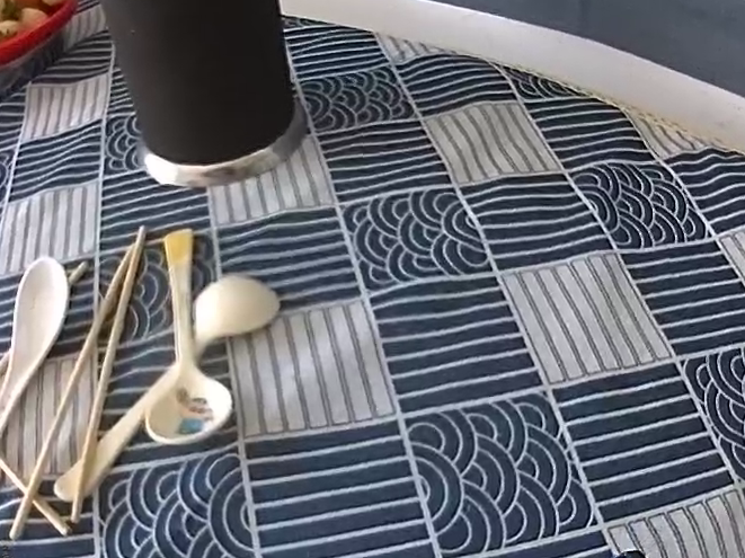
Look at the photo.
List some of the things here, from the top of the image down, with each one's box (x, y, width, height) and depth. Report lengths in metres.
- white spoon: [144, 228, 89, 217]; 0.335 m
- white spoon: [55, 275, 225, 227]; 0.354 m

